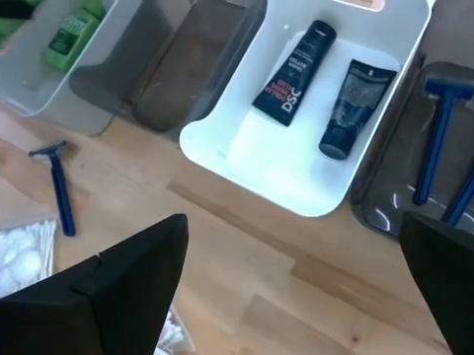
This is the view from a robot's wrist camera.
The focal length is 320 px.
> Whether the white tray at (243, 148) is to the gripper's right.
No.
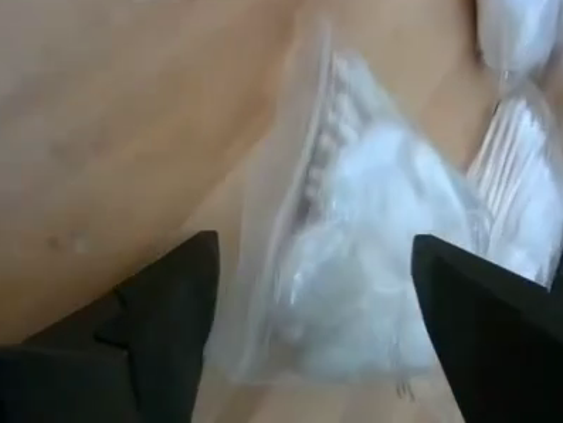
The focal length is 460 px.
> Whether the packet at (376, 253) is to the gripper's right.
Yes.
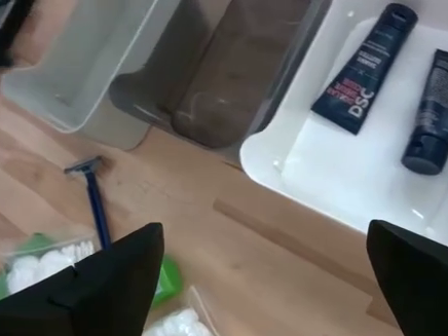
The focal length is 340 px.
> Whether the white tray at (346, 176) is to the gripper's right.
Yes.
